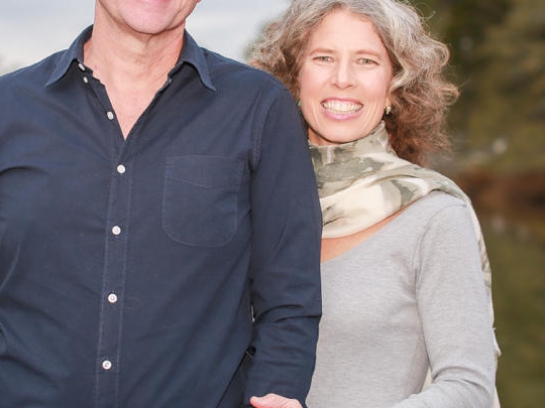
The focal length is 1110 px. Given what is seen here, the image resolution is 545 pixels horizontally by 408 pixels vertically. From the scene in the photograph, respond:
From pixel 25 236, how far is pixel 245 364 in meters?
0.39

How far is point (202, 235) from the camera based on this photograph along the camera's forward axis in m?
1.61

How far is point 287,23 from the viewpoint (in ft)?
6.19

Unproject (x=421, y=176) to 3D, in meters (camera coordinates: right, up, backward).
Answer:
(0.23, 0.04, -1.74)

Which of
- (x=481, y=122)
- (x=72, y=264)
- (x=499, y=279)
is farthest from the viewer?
(x=481, y=122)

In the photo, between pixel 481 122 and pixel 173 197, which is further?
pixel 481 122

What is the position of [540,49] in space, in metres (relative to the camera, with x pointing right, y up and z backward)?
(5.29, 3.06, -22.31)

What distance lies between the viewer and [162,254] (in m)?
1.61

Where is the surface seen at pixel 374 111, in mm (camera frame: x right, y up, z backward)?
(167, 153, -1831)

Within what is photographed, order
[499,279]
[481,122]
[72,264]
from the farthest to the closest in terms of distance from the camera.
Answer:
[481,122], [499,279], [72,264]

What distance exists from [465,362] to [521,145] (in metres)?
22.2

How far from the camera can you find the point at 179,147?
164 cm

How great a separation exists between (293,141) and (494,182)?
2781cm

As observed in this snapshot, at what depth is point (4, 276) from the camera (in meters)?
1.66

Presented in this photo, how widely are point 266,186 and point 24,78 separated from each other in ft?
1.37

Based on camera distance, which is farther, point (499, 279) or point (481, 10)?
point (481, 10)

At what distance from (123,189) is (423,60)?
21.8 inches

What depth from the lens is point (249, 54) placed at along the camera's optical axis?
2.07 meters

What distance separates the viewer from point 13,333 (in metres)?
1.64

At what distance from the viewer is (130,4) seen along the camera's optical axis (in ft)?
5.47

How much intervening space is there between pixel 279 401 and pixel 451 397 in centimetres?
25

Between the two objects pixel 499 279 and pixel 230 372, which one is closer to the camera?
pixel 230 372

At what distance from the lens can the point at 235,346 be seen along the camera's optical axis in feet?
5.41
